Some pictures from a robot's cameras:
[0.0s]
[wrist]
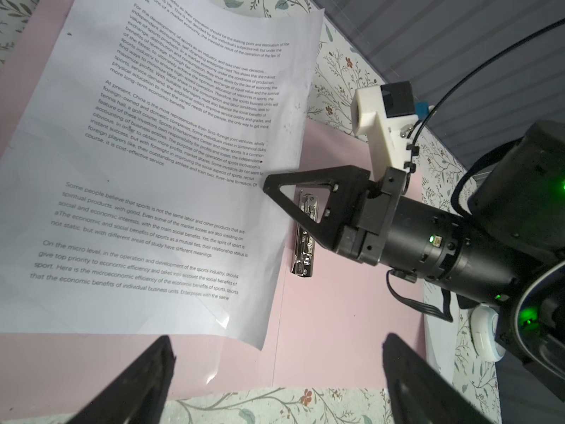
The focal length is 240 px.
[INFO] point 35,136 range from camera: 163 millimetres
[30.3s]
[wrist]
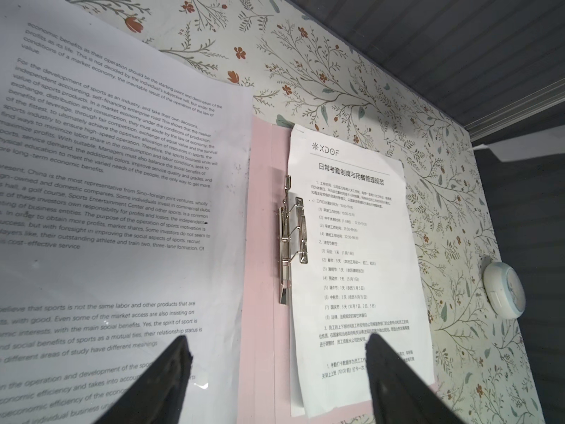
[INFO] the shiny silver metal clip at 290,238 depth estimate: 254 millimetres
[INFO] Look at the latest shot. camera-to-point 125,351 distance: 165 millimetres
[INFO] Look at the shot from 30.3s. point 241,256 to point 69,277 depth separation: 67 millimetres
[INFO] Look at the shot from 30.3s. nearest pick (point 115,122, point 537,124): point 115,122
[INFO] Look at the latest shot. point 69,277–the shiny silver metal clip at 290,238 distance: 181 millimetres
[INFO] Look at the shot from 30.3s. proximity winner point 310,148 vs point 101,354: point 101,354
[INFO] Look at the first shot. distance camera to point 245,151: 252 millimetres
